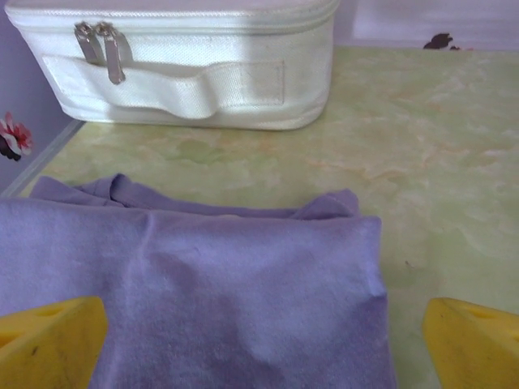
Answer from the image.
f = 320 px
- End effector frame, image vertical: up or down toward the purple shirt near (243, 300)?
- Down.
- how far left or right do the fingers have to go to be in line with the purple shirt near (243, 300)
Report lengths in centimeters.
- Left: 0.8 centimetres.
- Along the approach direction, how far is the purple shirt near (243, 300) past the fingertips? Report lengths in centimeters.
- 2.5 centimetres.
